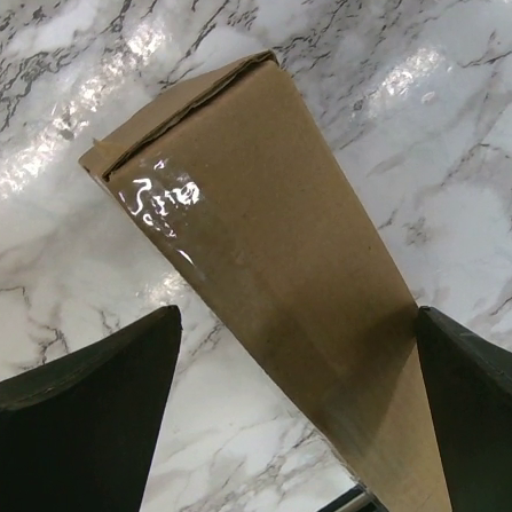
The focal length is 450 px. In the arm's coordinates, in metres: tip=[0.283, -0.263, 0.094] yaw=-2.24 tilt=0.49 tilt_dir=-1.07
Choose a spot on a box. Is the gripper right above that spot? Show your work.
Box: pixel (225, 172)
Going straight down, the gripper lands at: (296, 317)
Error right in the image ~ -0.019 m
Error up in the image ~ 0.054 m
Image right, in the arm's axes = (cos(yaw), sin(yaw)) = (cos(-2.24), sin(-2.24)) = (-0.620, -0.784)
Image up, in the arm's axes = (-sin(yaw), cos(yaw)) = (0.784, -0.620)
Move = error right * image right + error up * image up = -0.019 * (-0.620, -0.784) + 0.054 * (0.784, -0.620) = (0.054, -0.019) m
Target = tip + move = (0.283, -0.263) + (0.054, -0.019) = (0.337, -0.282) m
Length of the move = sqrt(0.054**2 + (-0.019)**2) = 0.057 m
Lined up (within 0.02 m)? 0.057 >= 0.02, so no
